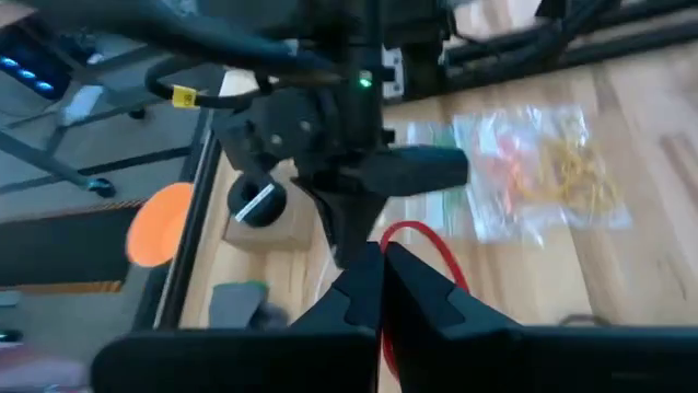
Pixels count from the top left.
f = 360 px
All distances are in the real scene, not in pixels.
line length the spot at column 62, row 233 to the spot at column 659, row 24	2.62 m
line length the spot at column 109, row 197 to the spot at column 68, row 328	0.73 m
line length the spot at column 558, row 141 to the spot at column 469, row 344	0.44 m
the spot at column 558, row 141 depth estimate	0.41 m
